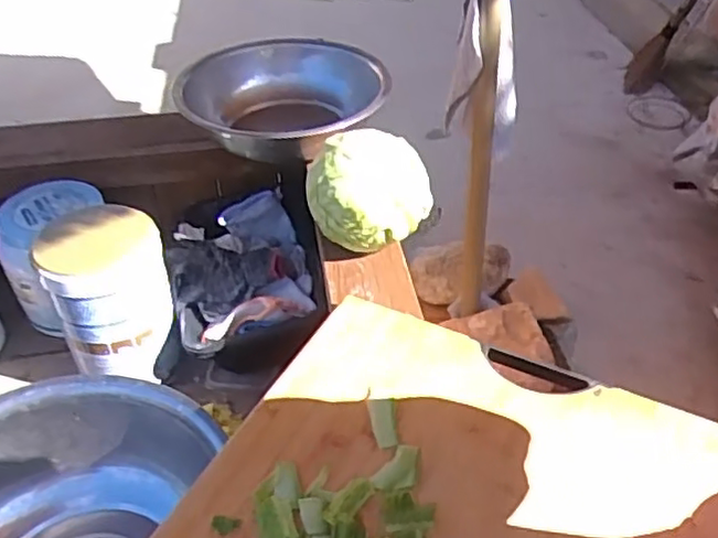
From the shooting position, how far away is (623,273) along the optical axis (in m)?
1.83

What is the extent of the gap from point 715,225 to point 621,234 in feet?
0.83

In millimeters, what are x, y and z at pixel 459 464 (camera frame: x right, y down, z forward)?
(72, 139, 506)

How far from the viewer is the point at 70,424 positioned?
70.1 cm

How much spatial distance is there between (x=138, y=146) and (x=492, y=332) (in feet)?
1.82

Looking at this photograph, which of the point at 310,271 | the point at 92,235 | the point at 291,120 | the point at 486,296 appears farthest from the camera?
the point at 486,296

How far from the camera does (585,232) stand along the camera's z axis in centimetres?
197.2

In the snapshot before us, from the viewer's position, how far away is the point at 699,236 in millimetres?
1934

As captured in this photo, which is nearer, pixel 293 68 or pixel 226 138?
pixel 226 138

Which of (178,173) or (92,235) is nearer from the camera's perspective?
(92,235)

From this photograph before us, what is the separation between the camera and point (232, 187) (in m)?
0.97

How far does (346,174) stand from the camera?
2.147 feet

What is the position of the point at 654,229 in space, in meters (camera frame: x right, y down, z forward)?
(0.831, -0.110, 1.969)

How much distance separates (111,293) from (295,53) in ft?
1.32

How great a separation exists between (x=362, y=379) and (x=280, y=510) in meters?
0.13

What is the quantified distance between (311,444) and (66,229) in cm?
39.9

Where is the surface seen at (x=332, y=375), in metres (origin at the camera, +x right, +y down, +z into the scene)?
(-0.021, 0.085, 0.570)

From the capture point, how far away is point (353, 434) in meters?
0.53

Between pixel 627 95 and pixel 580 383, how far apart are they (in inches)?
89.58

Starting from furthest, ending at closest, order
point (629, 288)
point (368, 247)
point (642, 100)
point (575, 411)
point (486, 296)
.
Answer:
point (642, 100) > point (629, 288) > point (486, 296) > point (368, 247) > point (575, 411)

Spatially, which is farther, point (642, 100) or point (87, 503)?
point (642, 100)

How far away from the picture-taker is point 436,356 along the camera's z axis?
23.10 inches

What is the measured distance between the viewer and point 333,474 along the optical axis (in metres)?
0.51
